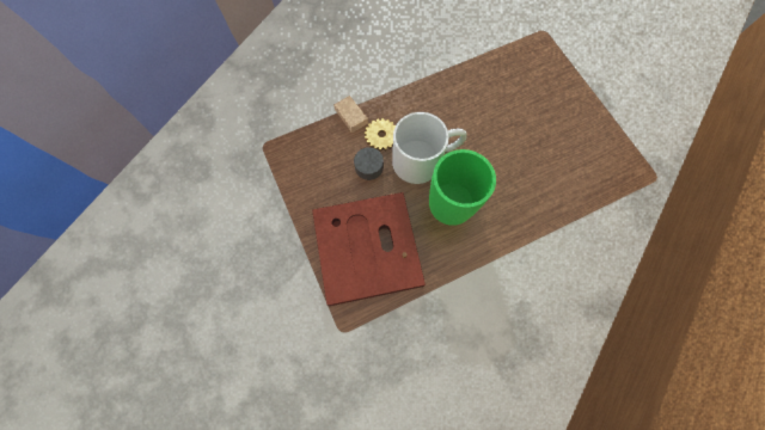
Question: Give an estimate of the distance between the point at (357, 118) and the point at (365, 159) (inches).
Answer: 3 inches

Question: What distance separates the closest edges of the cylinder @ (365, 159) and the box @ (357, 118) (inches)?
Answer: 2 inches

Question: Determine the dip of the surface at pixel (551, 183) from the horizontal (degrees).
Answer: 0°

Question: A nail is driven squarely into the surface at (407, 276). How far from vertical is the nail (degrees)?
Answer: 0°

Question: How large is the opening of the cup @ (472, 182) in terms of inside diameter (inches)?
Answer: 3 inches

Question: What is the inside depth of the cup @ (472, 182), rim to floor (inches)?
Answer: 4 inches

